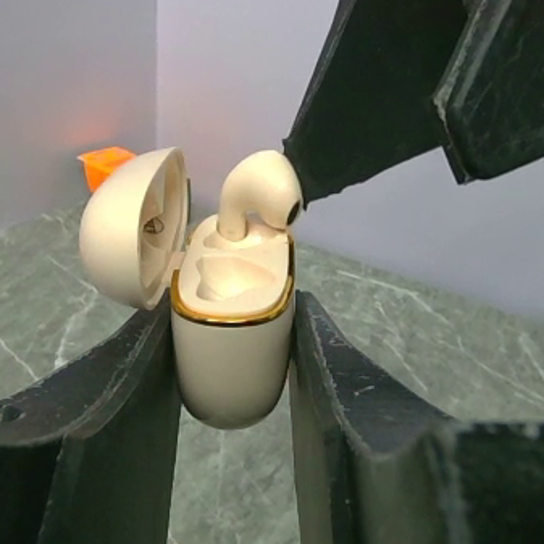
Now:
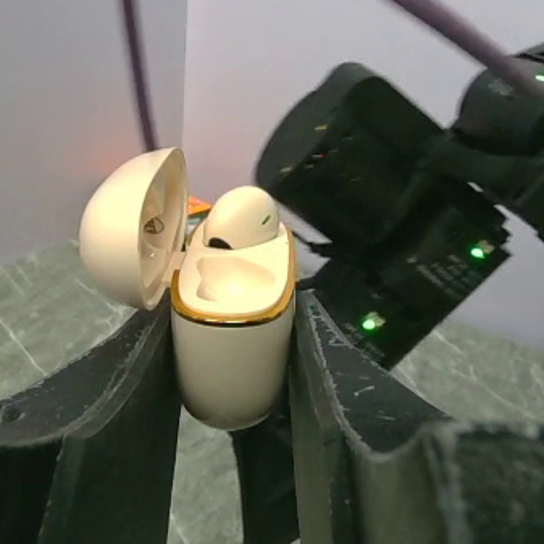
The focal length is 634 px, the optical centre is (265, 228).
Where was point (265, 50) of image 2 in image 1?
[241, 11]
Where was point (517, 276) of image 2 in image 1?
[507, 240]
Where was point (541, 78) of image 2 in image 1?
moved
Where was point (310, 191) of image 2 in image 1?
moved
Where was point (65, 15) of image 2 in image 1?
out of view
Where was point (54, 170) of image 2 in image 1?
[20, 141]
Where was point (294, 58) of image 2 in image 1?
[271, 19]
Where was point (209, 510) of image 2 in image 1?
[191, 497]
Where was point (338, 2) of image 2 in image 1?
out of view
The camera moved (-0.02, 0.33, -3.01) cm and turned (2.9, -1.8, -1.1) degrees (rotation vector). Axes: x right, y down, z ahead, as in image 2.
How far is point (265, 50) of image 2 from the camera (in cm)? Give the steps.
Match in image 1: (241, 11)
Lens distortion: small
With the camera's turn undone = (241, 11) rotated by (-2.9, 1.8, 1.1) degrees = (265, 46)
Disparity in y = 46 - 50 = -4 px, too small to triangulate
Estimated depth ≈ 88.0 cm
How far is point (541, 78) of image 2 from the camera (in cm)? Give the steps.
Match in image 1: it moved, so can't triangulate
Estimated depth ≈ 26.6 cm
